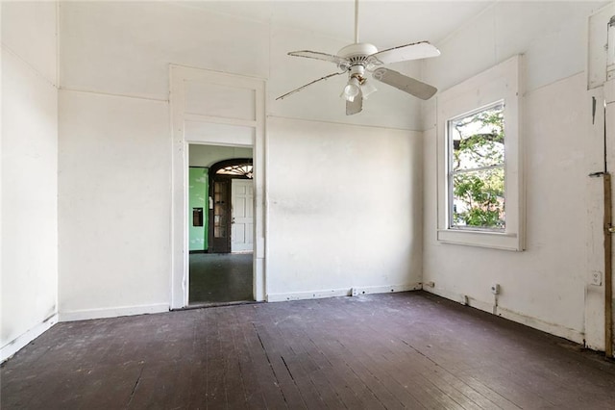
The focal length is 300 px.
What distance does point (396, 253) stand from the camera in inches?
177

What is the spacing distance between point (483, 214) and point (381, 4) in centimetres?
277

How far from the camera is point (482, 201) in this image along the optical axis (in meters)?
3.69

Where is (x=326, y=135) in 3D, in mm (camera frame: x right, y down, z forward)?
(259, -962, 4152)

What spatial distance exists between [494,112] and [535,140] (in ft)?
2.16

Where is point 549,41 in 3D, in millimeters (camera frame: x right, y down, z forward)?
(2341, -1578, 2912)

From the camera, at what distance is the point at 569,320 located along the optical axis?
2.73 m

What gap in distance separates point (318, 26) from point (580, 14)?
2707 mm

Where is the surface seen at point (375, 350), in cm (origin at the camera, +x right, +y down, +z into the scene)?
(57, 123, 254)

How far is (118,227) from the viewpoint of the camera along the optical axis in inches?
132

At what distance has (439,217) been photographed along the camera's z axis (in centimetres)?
423

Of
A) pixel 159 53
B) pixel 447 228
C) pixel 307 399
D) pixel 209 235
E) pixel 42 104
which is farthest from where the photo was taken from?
pixel 209 235

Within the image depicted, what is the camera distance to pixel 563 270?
9.16ft

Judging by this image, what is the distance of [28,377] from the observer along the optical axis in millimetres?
2098

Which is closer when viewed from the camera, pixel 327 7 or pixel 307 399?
pixel 307 399

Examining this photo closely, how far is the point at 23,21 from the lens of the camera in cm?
261

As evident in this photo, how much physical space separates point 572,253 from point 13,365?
15.4 ft

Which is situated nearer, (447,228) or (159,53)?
(159,53)

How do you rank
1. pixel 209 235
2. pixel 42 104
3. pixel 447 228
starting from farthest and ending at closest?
1. pixel 209 235
2. pixel 447 228
3. pixel 42 104

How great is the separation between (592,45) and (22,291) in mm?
5323

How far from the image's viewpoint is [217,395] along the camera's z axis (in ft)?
6.29

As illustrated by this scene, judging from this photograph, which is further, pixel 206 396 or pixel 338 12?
pixel 338 12

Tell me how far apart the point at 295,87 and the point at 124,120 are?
6.89 ft
